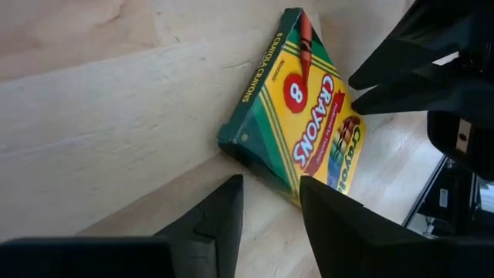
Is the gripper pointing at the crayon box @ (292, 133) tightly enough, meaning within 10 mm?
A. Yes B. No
B

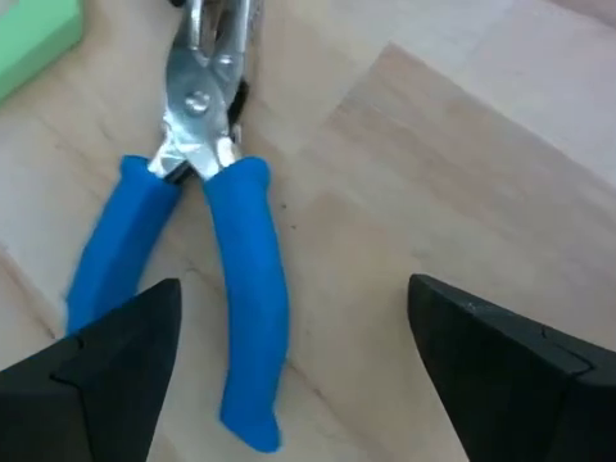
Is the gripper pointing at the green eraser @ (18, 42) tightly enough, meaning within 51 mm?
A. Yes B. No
B

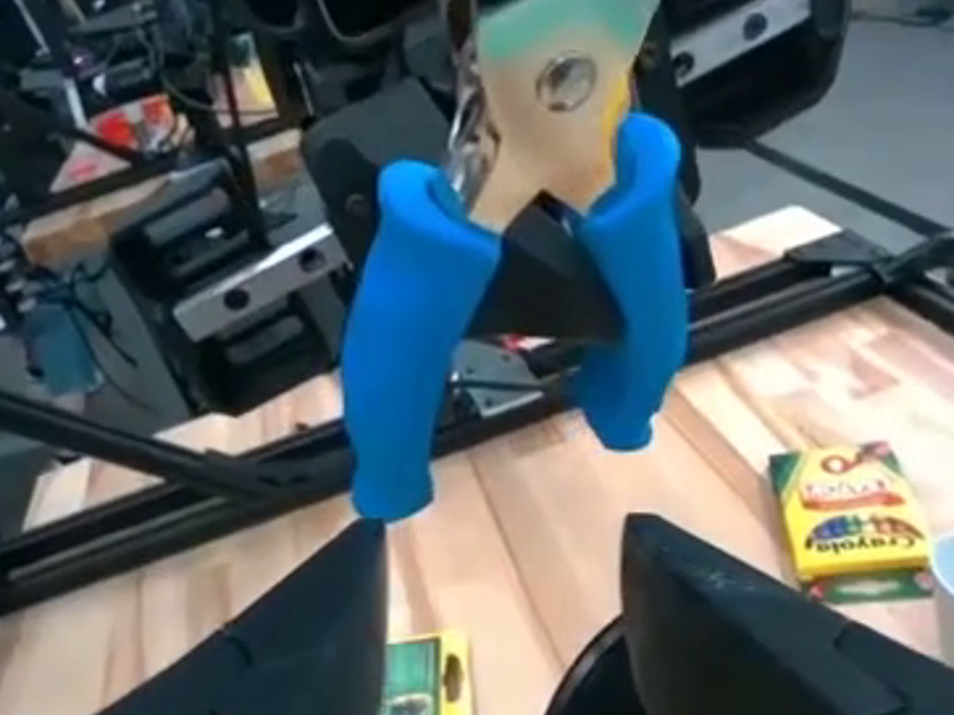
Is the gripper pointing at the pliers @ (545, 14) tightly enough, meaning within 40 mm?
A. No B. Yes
A

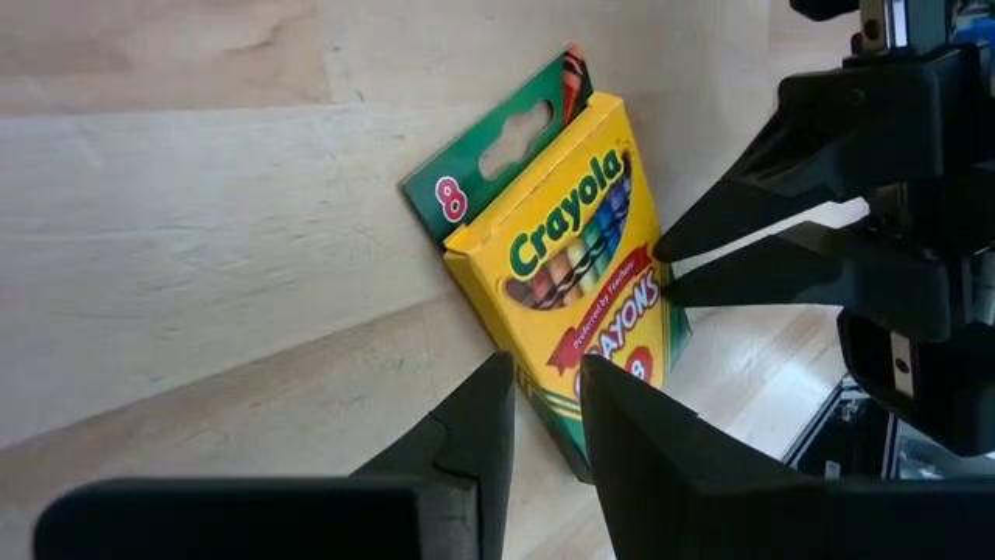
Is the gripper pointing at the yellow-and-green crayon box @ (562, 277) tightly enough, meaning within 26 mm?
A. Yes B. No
A

